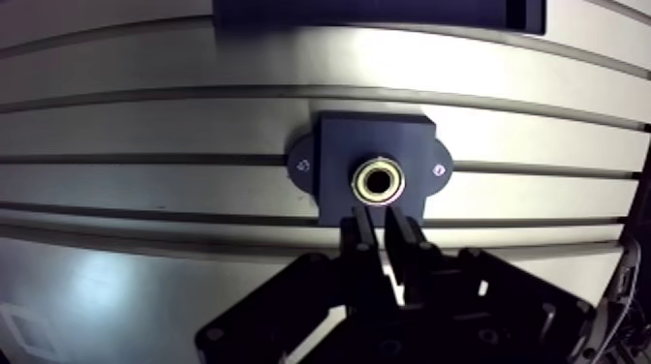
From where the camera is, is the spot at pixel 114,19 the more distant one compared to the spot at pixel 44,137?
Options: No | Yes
No
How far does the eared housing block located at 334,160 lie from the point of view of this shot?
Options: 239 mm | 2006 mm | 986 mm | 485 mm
239 mm
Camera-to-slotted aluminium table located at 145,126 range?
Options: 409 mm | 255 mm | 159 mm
255 mm
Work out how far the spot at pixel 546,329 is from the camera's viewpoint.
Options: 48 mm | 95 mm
95 mm
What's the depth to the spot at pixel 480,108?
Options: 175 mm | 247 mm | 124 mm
247 mm
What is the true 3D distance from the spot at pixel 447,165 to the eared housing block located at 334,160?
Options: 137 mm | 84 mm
84 mm
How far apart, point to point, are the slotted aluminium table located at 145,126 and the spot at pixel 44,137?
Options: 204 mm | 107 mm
107 mm
